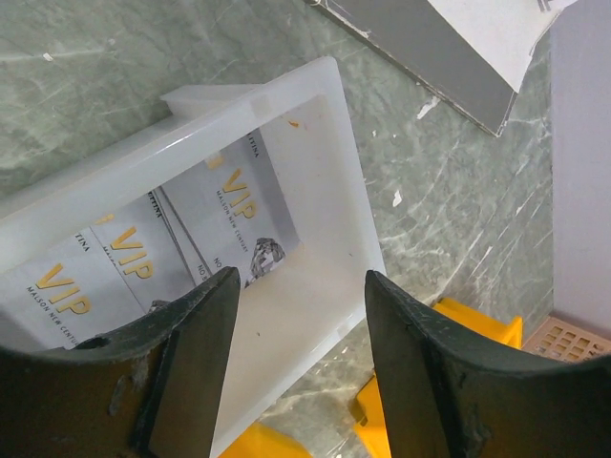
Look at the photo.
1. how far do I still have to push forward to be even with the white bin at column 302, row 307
The approach depth from the fingertips to the white bin at column 302, row 307 is about 1.4 centimeters.
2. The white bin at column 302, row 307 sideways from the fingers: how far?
The side offset from the fingertips to the white bin at column 302, row 307 works out to 0.3 centimeters left.
